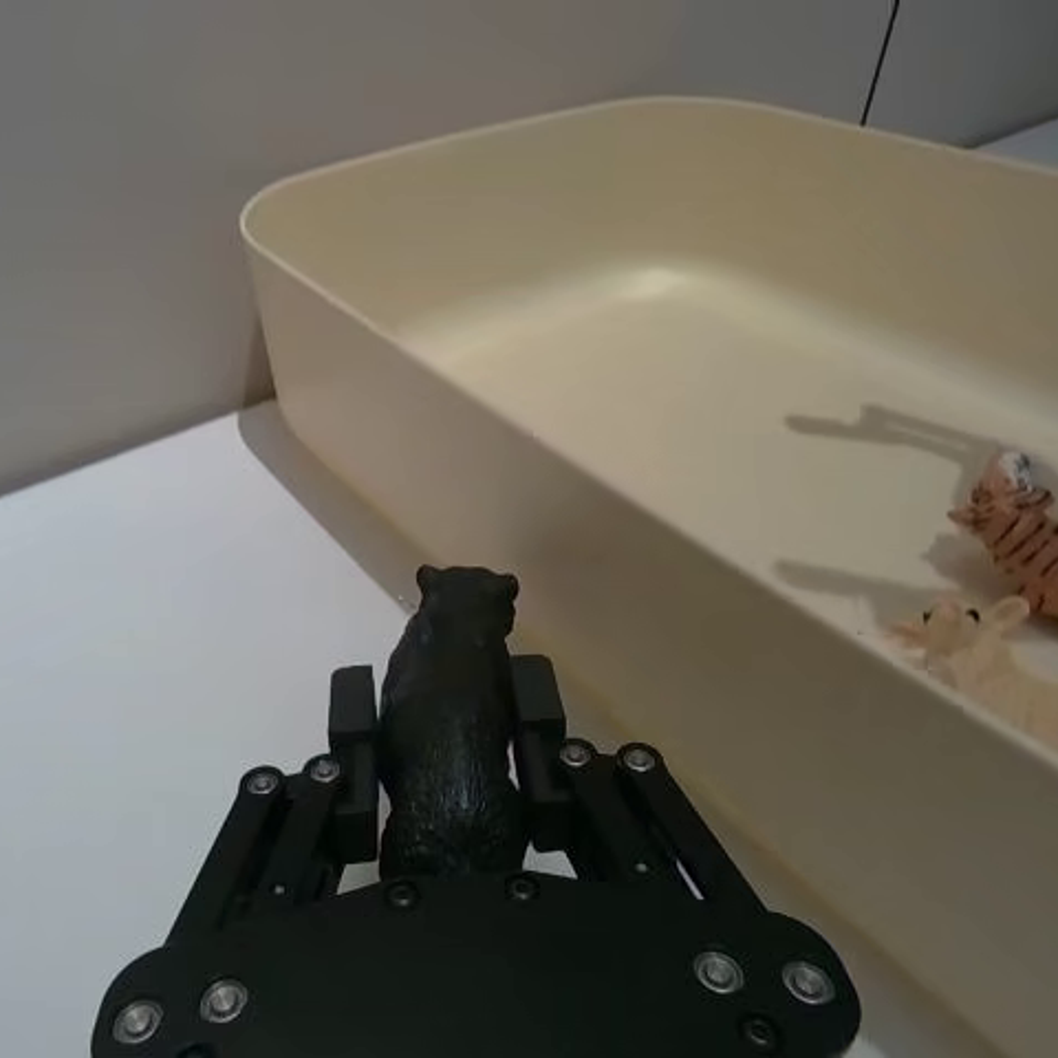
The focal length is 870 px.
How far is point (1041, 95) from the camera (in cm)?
59.6
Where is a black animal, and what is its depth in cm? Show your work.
Location: (446, 704)
Endpoints: (380, 721), (512, 721)
Span in the image = 512 - 380 = 132 px
Physical span ≈ 2.4 cm
Distance from the camera = focal length × physical span / span in the image = 870 × 2.4 / 132 = 15.8 cm
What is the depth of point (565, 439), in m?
0.307
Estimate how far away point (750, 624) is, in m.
0.149
